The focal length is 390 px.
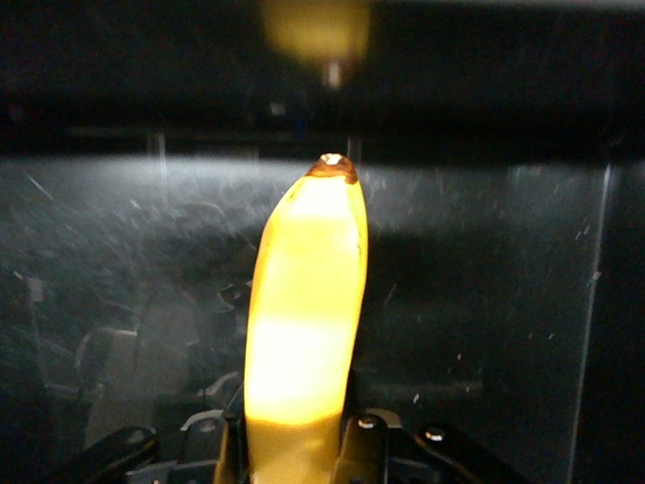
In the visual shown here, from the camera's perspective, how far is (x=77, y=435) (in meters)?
0.17

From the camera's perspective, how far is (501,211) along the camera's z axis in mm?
157

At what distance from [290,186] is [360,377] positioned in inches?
3.37

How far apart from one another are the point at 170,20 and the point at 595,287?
0.18 metres

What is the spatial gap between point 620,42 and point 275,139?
105mm

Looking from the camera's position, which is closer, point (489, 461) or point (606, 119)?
point (489, 461)

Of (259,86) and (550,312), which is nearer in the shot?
(259,86)

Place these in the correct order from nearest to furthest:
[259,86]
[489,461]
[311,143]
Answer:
[489,461] < [259,86] < [311,143]

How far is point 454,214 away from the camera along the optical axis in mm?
157

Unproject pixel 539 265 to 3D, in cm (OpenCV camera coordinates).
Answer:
(8.9, 0.8, 16.2)

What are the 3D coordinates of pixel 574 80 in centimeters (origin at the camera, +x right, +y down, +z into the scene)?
(6.8, -4.5, 10.5)

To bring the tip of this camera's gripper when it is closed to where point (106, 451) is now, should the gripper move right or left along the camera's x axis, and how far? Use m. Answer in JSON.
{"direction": "left", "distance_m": 0.049}

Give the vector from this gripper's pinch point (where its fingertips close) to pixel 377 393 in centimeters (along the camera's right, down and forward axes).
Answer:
(3.3, 0.1, 0.4)

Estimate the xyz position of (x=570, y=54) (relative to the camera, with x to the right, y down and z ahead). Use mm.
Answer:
(59, -46, 93)

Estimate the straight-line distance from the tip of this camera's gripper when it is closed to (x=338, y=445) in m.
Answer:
0.05

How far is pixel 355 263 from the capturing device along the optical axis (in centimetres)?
10.8

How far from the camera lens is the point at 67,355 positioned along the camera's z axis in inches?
6.28

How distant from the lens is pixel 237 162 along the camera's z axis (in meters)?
0.15

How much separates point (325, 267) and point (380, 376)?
81 millimetres

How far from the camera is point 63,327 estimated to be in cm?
15.8

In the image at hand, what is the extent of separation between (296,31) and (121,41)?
4.4cm

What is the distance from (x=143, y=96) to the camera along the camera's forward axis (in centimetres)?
12.7

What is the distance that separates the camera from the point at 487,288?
0.16 meters

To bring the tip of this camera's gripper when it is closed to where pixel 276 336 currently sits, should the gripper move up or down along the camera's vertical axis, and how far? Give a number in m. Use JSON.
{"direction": "up", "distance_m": 0.037}

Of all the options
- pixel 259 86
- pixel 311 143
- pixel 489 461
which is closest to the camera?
pixel 489 461

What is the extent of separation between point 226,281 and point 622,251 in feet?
0.52

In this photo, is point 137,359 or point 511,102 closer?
point 511,102
